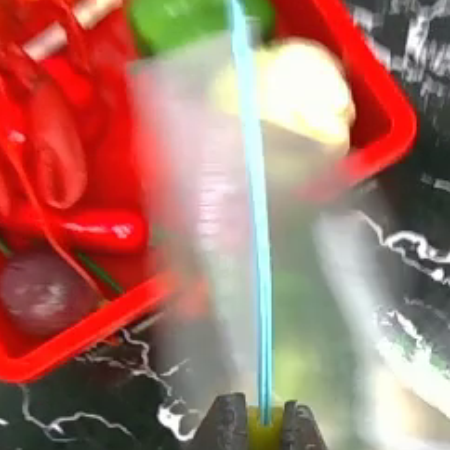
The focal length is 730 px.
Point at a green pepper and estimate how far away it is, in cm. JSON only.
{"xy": [177, 10], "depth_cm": 44.7}
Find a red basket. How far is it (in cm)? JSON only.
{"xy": [309, 10], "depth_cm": 44.8}
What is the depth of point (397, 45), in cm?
50.8
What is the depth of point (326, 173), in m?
0.429
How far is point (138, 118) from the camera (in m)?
0.517
